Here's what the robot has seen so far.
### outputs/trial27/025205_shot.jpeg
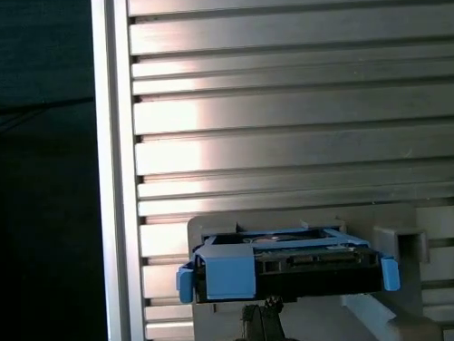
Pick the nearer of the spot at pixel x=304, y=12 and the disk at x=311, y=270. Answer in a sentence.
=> In this photo, of the spot at pixel x=304, y=12 and the disk at x=311, y=270, the one closer to the camera is the disk at x=311, y=270.
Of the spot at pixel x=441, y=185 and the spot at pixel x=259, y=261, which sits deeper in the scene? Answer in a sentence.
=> Given the spot at pixel x=441, y=185 and the spot at pixel x=259, y=261, the farther one from the lens is the spot at pixel x=441, y=185.
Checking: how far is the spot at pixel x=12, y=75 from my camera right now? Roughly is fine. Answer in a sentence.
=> Judging by eye, the spot at pixel x=12, y=75 is 120 centimetres from the camera.
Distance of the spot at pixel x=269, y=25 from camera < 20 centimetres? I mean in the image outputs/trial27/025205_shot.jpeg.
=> No
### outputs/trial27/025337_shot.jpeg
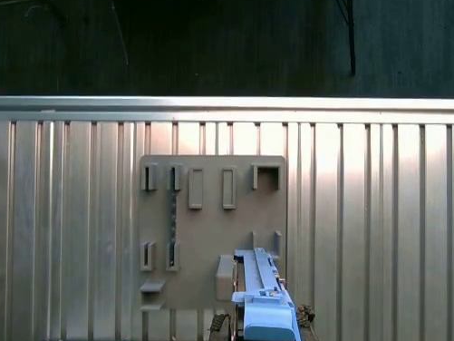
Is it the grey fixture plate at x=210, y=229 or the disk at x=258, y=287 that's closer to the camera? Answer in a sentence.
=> Depth-wise, of the grey fixture plate at x=210, y=229 and the disk at x=258, y=287, the nearer is the disk.
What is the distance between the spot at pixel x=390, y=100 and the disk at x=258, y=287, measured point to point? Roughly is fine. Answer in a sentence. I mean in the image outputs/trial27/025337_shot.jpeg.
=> A string stretched from the spot at pixel x=390, y=100 to the disk at x=258, y=287 would measure 44 centimetres.
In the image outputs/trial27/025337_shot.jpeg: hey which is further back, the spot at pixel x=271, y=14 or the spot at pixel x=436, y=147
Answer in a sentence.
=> Comparing how far the spot at pixel x=271, y=14 and the spot at pixel x=436, y=147 are from the camera, the farther is the spot at pixel x=271, y=14.
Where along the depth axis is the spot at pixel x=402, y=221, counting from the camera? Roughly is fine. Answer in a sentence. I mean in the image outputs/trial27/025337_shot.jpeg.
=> The distance from the camera to the spot at pixel x=402, y=221 is 51 centimetres.
